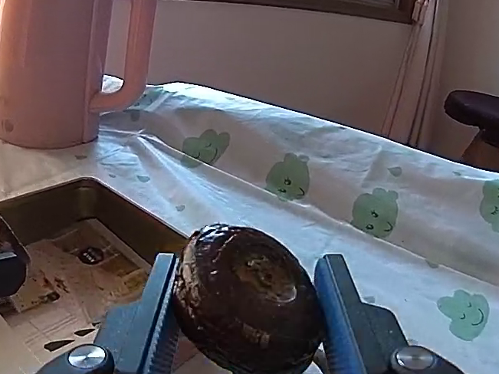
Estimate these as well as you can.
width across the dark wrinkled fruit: 3.6 centimeters
